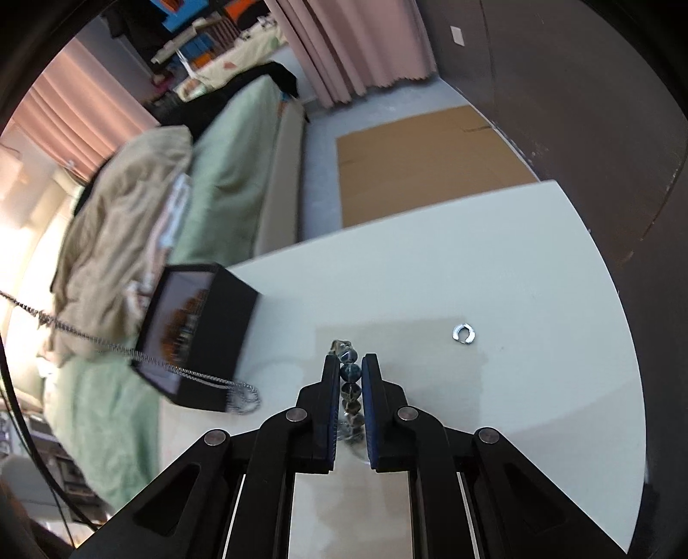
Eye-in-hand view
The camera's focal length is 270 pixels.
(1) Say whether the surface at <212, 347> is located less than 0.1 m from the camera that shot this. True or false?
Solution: false
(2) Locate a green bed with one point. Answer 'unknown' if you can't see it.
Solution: <232, 164>
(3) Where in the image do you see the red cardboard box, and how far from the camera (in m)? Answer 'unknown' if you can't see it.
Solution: unknown
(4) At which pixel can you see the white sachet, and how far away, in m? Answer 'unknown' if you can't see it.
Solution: unknown
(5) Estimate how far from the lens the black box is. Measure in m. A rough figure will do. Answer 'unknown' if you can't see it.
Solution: 0.20 m
